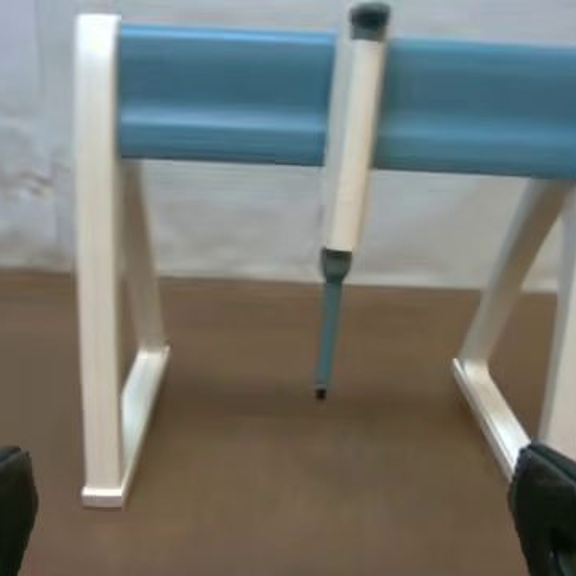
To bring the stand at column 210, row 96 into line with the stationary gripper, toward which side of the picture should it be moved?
right
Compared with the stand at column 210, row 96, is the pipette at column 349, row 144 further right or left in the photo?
right
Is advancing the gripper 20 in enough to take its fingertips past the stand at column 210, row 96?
Yes
